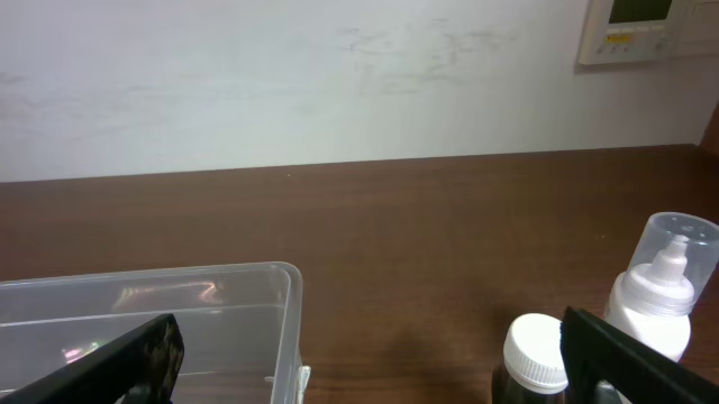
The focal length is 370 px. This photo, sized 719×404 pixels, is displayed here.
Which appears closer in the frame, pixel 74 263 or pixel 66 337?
pixel 66 337

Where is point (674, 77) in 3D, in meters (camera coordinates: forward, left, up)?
(0.552, -0.487, 0.188)

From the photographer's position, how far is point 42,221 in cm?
50.2

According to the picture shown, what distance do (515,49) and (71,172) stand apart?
76.1 centimetres

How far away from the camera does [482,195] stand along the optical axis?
498 mm

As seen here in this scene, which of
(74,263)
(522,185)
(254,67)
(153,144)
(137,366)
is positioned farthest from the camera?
(153,144)

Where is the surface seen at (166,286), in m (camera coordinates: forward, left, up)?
(0.238, 0.124, -0.057)

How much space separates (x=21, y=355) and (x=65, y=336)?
3.9cm

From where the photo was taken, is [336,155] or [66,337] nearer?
[66,337]

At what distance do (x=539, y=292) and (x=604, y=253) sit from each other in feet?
0.345

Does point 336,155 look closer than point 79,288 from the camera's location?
No

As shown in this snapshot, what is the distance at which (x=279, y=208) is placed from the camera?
1.642ft

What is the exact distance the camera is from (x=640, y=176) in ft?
1.717

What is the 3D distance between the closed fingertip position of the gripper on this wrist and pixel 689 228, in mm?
185

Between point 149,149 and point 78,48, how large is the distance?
0.566 ft

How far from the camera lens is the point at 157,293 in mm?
241

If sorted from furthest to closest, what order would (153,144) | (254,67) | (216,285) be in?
1. (153,144)
2. (254,67)
3. (216,285)

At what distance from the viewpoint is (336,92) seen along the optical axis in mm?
570

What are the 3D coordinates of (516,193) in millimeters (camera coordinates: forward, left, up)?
(499, -220, 10)

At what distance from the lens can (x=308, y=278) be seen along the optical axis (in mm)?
372

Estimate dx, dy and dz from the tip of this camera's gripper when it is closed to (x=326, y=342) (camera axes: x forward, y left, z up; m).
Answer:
(0.206, 0.024, -0.083)

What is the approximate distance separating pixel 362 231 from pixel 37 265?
0.376 metres

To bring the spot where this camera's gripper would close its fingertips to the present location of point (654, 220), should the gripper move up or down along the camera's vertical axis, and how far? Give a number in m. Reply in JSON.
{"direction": "up", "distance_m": 0.024}

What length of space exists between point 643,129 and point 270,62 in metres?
0.612

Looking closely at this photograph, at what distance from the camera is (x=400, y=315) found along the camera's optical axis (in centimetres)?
32.2

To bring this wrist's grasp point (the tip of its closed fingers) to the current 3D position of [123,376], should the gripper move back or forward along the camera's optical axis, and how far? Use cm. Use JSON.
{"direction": "back", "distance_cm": 2.8}

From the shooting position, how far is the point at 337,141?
61.1 centimetres
